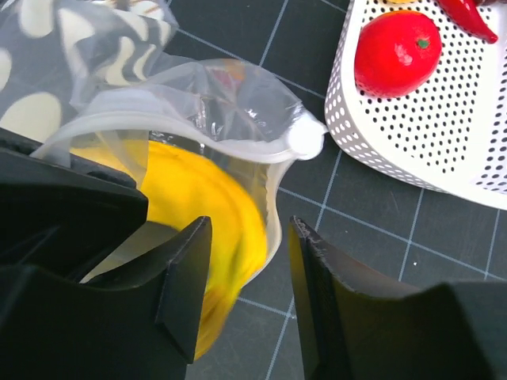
Pushing the white basket located at (x=437, y=138) from its right side in the image, would it travel toward the middle or the edge of the photo? Return JSON. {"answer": "the middle"}
From the middle of the image, which direction, left or right, should a sideways sweep go so that it reaches the border having never met the white basket located at (x=437, y=138)? Return JSON. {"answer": "left"}
Holding the round red fruit located at (x=398, y=51) still, which way must the gripper be shifted, right or left as the camera sees it, to end up at the round red fruit located at (x=398, y=51)? Return JSON. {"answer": "right"}
